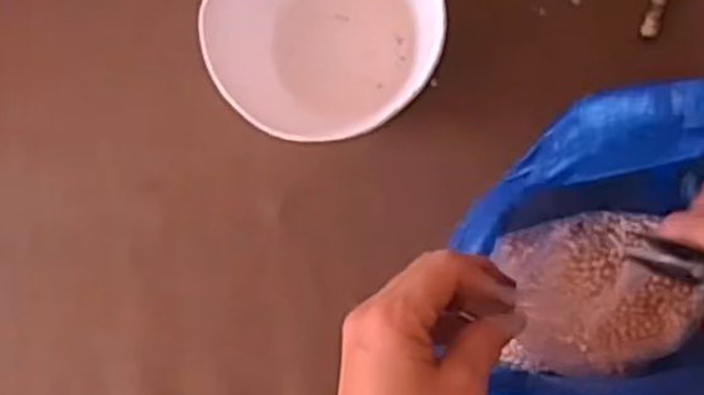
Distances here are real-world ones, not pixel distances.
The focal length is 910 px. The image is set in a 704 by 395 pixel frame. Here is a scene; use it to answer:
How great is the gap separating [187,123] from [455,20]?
173mm

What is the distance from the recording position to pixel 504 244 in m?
0.48

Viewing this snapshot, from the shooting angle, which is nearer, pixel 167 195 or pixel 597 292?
pixel 597 292

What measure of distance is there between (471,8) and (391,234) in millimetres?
143

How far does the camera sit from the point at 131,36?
0.56 meters

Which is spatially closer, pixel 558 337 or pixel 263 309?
pixel 558 337

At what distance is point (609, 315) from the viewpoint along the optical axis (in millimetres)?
459

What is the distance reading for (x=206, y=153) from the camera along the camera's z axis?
551 millimetres

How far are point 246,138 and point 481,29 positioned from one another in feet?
0.51

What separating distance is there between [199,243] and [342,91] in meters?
0.13

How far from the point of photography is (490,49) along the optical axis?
1.782ft

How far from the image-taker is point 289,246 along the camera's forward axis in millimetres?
548

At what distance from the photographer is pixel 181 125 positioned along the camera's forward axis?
0.56 meters

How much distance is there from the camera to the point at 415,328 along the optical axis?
1.183 ft

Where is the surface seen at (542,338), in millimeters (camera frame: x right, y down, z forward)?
(98, 72, 466)

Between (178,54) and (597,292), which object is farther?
(178,54)

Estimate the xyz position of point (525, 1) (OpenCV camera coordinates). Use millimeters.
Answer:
(103, -116, 540)

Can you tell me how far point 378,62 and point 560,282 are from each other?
0.564ft

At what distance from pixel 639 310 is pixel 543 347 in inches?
2.00

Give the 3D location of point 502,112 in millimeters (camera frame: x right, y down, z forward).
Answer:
(91, -51, 547)

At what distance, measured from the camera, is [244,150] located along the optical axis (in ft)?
1.80
